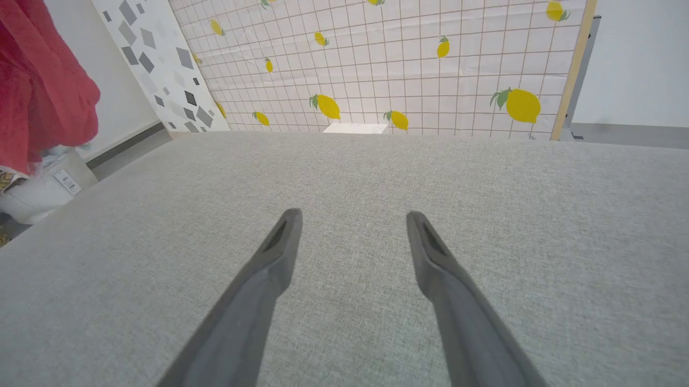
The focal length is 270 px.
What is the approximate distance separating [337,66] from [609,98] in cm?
78.6

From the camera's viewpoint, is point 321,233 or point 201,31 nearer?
point 321,233

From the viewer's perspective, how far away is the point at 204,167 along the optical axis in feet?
1.189

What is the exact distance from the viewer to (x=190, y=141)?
1.588ft

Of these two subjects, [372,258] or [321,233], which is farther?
[321,233]

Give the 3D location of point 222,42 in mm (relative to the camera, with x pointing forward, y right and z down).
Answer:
(949, -442, -540)

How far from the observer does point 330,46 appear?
0.795m

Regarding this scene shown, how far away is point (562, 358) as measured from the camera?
0.120 m

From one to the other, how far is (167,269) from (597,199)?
13.36 inches

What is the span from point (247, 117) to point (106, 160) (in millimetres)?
1131

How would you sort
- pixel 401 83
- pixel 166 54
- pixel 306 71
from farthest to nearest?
pixel 166 54, pixel 306 71, pixel 401 83

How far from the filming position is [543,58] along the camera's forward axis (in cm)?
59.0

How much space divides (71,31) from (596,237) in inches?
85.19

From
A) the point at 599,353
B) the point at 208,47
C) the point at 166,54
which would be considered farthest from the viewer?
the point at 166,54

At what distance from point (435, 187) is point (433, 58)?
59.5 centimetres

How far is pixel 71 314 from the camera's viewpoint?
20.4 cm

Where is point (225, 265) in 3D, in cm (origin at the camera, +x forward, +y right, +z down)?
(20.7, -9.3, 5.8)

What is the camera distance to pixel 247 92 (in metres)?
1.051

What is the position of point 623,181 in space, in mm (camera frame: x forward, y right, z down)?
(202, 219, -8)

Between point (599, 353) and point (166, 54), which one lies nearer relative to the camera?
point (599, 353)

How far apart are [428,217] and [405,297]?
69 millimetres

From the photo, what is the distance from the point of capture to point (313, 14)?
0.757m

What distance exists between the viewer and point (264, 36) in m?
0.865
